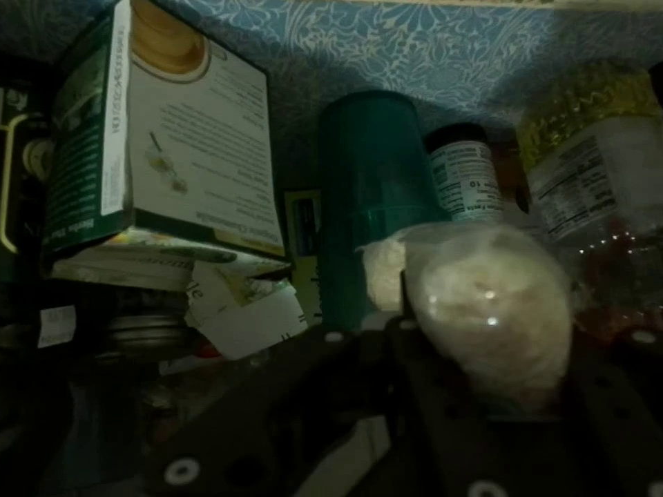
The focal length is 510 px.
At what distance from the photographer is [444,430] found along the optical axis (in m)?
0.082

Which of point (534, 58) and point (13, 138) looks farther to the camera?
point (534, 58)

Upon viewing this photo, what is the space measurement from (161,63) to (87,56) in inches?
1.42

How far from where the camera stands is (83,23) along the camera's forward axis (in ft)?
0.764

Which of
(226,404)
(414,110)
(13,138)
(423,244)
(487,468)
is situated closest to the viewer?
(487,468)

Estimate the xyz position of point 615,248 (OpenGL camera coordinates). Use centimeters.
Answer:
(15.9, 0.0, -27.6)

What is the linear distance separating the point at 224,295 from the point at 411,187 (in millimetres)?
120

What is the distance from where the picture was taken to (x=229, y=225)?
215 mm

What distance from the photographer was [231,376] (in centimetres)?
44.4

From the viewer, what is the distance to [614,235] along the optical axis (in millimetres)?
274

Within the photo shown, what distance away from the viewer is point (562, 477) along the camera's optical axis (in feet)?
0.264

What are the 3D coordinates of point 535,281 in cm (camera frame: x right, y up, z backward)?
(4.9, -0.8, -11.8)

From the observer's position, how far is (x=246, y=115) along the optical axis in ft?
0.818

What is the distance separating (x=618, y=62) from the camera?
29.5 cm

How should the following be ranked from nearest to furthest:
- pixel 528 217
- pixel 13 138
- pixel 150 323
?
pixel 13 138 → pixel 150 323 → pixel 528 217

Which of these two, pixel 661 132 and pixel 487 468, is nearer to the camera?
pixel 487 468

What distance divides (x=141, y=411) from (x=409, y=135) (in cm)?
25.4

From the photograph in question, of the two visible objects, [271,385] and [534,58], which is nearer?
[271,385]

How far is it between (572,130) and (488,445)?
0.883 feet

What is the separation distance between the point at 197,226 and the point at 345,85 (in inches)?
5.51

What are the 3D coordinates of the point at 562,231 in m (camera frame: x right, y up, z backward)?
(0.141, 0.010, -0.302)

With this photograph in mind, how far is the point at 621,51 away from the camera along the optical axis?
0.290m

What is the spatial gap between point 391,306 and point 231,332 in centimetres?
12.3
